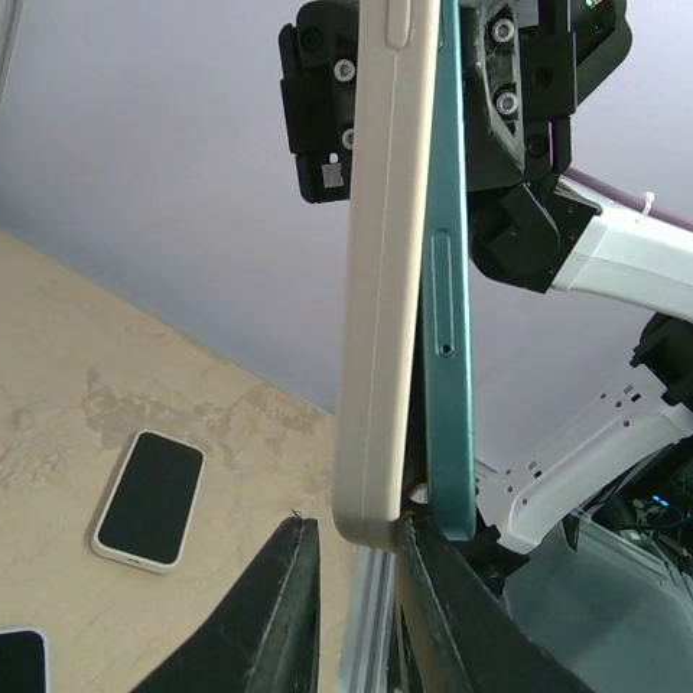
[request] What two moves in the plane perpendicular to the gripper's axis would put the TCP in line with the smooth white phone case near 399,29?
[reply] right: 0.6 cm, up: 7.8 cm
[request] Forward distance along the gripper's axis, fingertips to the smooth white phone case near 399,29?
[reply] 2.2 cm
